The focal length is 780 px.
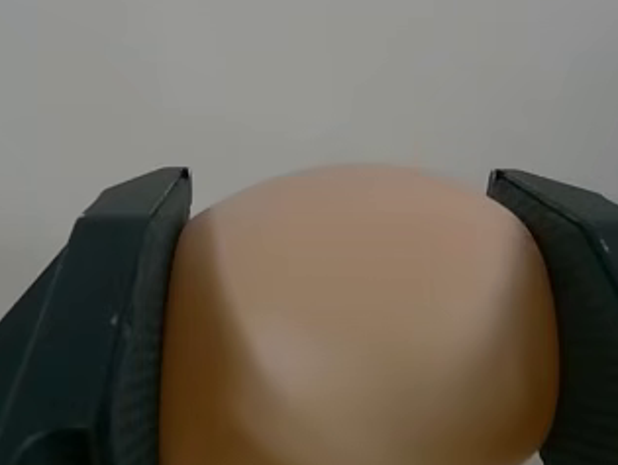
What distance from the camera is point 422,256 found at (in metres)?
0.079

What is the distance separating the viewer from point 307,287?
0.251 ft

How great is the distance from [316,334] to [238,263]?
11mm

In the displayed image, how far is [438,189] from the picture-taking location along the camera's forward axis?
87 millimetres

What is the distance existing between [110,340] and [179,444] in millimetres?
16

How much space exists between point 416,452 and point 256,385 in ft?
0.052

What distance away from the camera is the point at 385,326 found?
0.245ft

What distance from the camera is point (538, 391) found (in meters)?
0.078

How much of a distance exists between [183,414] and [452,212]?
0.035 m

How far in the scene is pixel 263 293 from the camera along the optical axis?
7.7 cm

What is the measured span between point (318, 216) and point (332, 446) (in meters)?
0.023

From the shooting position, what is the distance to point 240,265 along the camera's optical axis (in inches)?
3.11

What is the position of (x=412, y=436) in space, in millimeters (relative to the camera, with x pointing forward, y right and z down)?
(73, 9, 18)

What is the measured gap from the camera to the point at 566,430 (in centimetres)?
7.8

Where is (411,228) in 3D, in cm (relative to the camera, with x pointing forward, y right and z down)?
(8.2, 1.1, -0.1)

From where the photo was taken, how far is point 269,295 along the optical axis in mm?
76

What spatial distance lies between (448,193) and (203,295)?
0.097 feet

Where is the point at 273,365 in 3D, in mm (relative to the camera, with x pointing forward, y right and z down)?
(73, -3, 12)
